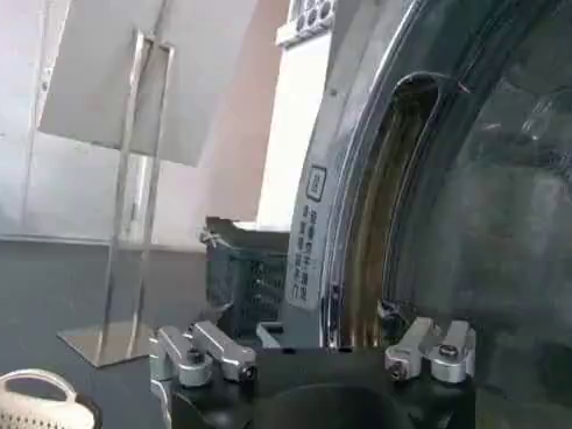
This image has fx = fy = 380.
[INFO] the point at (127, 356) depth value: 122 centimetres
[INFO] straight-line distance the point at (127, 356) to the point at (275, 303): 63 centimetres
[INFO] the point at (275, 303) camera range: 164 centimetres
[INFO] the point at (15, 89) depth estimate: 272 centimetres
